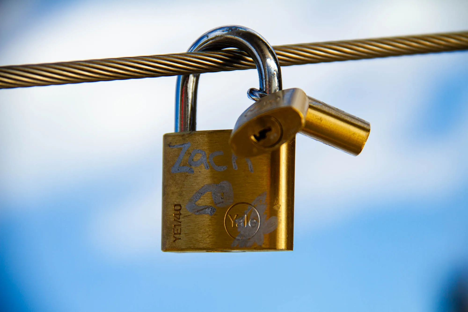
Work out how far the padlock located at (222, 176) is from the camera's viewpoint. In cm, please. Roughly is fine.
23 centimeters.
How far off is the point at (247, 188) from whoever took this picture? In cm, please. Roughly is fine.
22 centimeters.
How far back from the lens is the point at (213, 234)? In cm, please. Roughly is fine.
22 centimeters.
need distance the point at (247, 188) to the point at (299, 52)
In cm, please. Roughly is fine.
5 centimeters.
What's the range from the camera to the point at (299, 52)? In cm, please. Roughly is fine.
24 centimeters.
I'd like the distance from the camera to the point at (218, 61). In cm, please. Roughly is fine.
23 centimeters.
